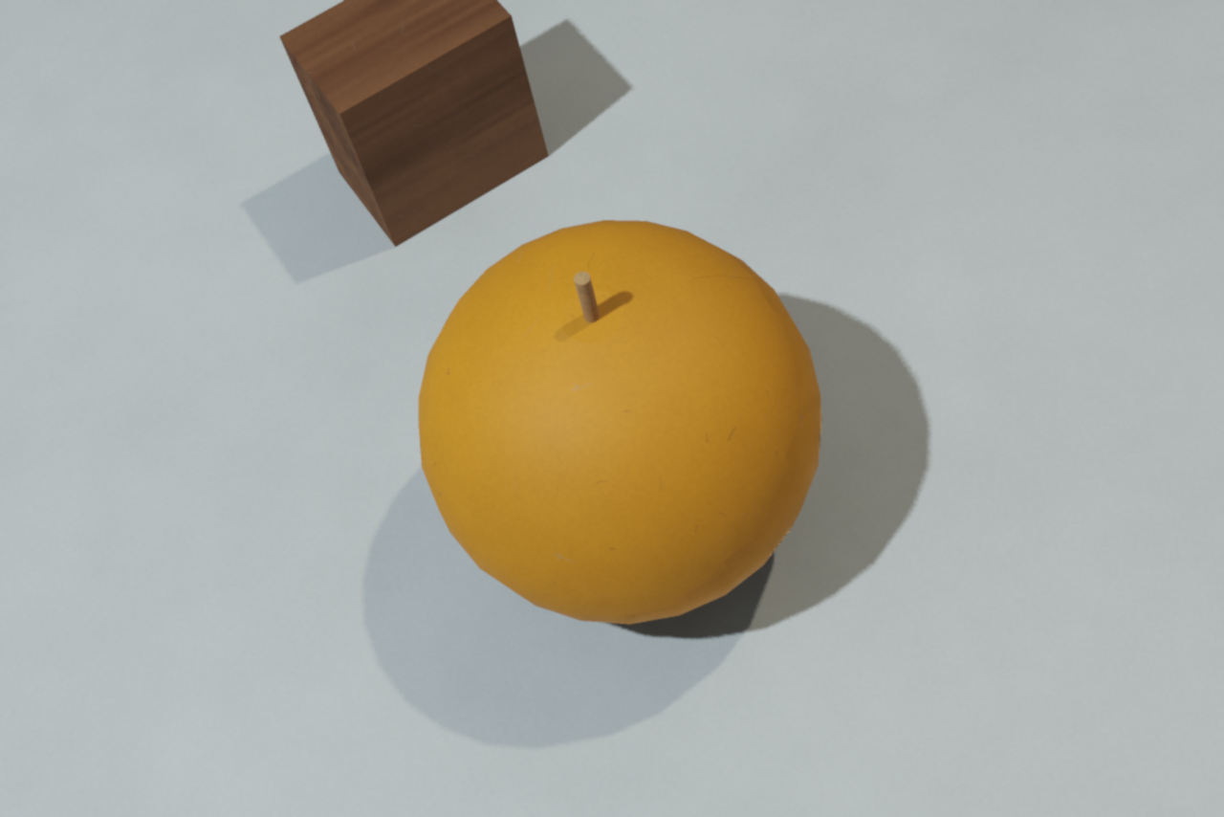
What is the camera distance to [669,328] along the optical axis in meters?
0.249

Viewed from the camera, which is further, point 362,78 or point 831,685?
point 362,78

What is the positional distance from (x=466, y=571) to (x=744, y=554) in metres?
0.066

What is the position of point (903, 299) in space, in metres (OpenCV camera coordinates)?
(0.059, -0.022, 0.321)

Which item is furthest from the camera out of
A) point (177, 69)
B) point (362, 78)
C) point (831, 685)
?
point (177, 69)

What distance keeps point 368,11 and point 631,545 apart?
13.7cm

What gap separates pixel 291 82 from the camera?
0.377 m

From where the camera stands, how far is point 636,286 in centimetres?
25.3

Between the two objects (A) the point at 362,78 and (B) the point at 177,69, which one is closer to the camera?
(A) the point at 362,78

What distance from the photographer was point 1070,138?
33.6cm

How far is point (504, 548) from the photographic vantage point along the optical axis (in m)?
0.256

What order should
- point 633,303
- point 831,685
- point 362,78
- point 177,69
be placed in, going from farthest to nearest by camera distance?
point 177,69 → point 362,78 → point 831,685 → point 633,303

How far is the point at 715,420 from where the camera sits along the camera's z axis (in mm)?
247

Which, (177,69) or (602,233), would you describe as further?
(177,69)

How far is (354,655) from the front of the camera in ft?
0.974

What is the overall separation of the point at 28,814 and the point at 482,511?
10.8 centimetres

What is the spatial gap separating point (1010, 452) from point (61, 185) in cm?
22.2

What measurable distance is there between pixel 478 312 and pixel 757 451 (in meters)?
0.051

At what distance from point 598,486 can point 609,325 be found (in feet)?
0.083

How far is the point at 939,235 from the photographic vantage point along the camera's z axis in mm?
328

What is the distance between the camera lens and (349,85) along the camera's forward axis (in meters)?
0.314

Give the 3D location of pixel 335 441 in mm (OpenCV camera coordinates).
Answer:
(-56, 7, 322)

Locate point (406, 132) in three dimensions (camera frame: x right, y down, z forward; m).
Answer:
(-0.042, -0.056, 0.324)
